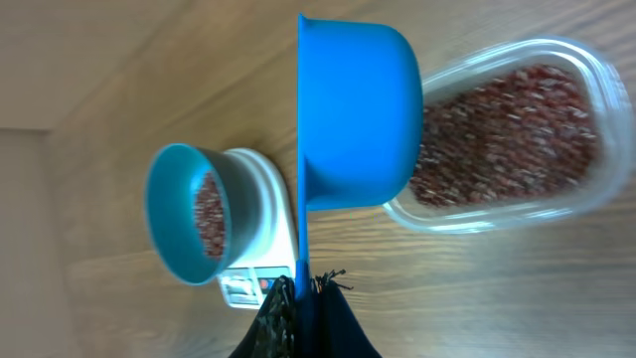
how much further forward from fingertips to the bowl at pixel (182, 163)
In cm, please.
Only counting the approach direction, the bowl at pixel (182, 163) is forward of the fingertip plane by 31.7 centimeters.
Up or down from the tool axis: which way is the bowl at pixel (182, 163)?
In the gripper frame, pointing straight at the bowl at pixel (182, 163) requires the gripper to move down.
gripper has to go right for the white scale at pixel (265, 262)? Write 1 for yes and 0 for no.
0
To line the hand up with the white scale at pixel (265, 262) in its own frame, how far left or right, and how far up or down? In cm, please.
The sideways and vertical offset from the gripper's axis to the white scale at pixel (265, 262) is 6.6 centimeters left and 20.2 centimeters down.
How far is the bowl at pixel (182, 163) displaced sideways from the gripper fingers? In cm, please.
Centering the tool tip on the bowl at pixel (182, 163) calls for a sideways translation of 17.6 centimeters left.
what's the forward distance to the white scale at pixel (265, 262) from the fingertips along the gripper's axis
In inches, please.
In the pointing direction, the distance still to close between the jaws and the white scale at pixel (265, 262) is 10.4 inches.
